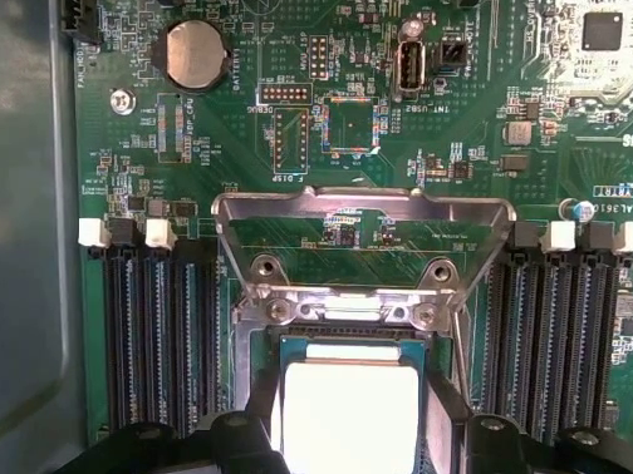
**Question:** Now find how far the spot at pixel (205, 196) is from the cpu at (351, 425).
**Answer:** ~8.5 centimetres

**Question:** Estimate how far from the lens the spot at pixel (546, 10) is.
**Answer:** I'd estimate 14.7 centimetres.

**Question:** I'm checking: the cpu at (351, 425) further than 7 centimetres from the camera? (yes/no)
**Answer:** yes

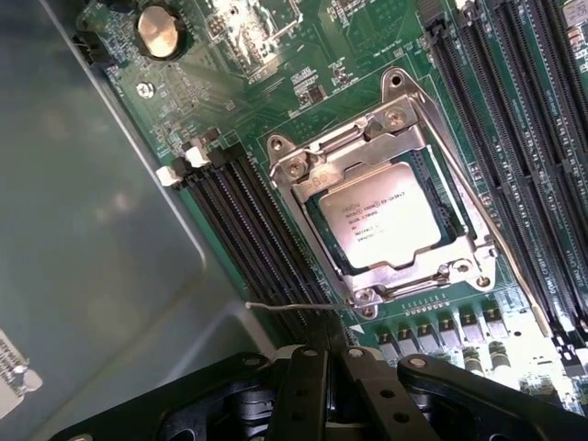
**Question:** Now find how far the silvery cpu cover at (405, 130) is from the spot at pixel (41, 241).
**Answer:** ~13.9 centimetres

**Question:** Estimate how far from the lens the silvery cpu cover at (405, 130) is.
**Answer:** I'd estimate 13.8 centimetres.

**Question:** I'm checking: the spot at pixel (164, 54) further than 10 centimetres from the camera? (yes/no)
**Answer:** yes

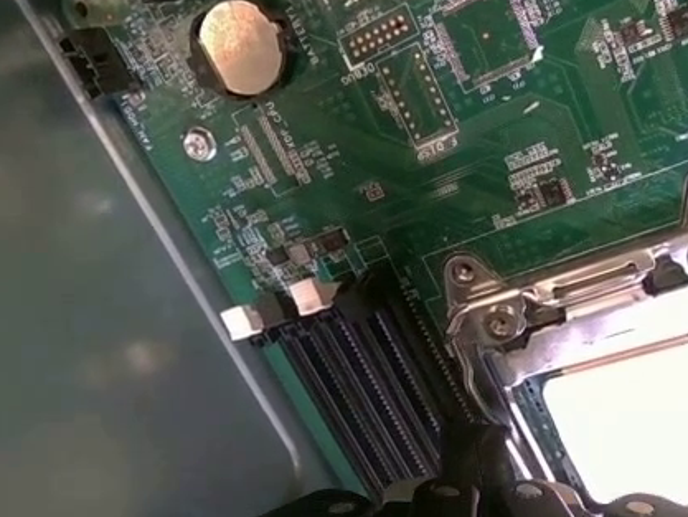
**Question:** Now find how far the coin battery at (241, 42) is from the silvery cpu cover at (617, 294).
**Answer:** ~9.6 centimetres

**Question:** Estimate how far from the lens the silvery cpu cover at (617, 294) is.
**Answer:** I'd estimate 13.2 centimetres.

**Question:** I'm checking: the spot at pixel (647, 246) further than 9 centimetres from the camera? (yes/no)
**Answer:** yes

